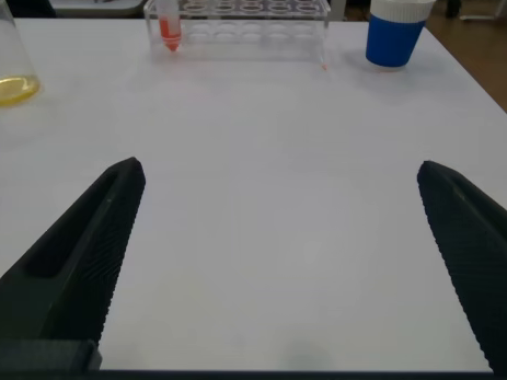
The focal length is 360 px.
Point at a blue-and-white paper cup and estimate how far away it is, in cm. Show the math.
Position in the image: (402, 2)
Edges: (369, 24), (422, 28)
Span in pixels = sqrt((422 - 369)^2 + (28 - 24)^2) = 53 px
Physical span ≈ 6.4 cm
Depth = focal length * physical span / span in pixels = 360 * 6.4 / 53 = 43.5 cm
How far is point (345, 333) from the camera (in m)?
0.230
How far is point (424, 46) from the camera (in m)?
0.549
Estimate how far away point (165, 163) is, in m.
0.346
